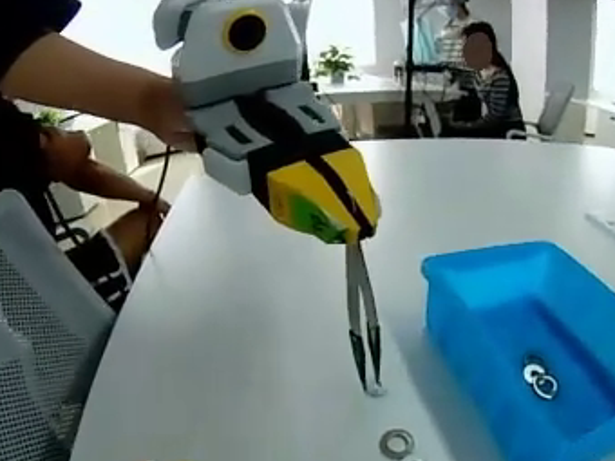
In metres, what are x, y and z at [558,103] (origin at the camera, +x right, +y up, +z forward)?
(1.412, 0.818, 1.812)

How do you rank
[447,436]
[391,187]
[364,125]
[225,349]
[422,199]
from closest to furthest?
[447,436] → [225,349] → [422,199] → [391,187] → [364,125]

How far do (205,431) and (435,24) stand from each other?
2.06 metres

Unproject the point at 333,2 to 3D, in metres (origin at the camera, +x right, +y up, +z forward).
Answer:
(0.207, 2.557, 3.708)

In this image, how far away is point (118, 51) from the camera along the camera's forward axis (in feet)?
12.18

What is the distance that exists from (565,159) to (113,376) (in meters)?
0.87

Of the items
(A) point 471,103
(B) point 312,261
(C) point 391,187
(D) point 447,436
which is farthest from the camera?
(A) point 471,103

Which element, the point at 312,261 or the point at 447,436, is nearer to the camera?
the point at 447,436

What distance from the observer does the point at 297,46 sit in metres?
0.22

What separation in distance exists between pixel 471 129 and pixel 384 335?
2.20 meters

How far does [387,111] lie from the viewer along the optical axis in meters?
2.72

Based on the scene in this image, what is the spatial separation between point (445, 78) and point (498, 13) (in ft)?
8.87

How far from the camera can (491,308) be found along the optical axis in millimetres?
266

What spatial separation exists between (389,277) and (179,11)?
26.7 centimetres

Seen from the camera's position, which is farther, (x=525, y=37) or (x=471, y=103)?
(x=525, y=37)

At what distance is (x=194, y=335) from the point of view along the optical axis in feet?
0.93

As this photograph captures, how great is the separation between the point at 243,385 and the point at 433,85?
224.9cm

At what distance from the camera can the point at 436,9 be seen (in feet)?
5.52

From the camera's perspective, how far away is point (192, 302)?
1.062 feet

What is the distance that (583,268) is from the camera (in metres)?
0.22

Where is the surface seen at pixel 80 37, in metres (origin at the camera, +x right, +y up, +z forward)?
(-2.695, 2.401, 3.520)

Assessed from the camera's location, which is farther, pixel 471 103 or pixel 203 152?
pixel 471 103

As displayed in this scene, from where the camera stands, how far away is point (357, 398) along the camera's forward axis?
0.21 metres
